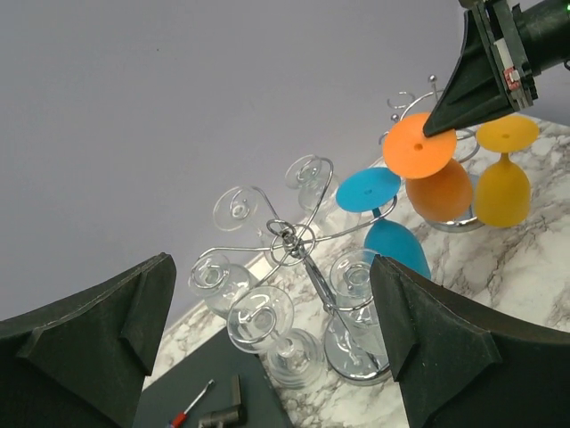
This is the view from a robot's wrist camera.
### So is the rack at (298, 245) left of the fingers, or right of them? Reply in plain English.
Right, that's it.

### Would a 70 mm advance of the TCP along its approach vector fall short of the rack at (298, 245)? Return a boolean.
True

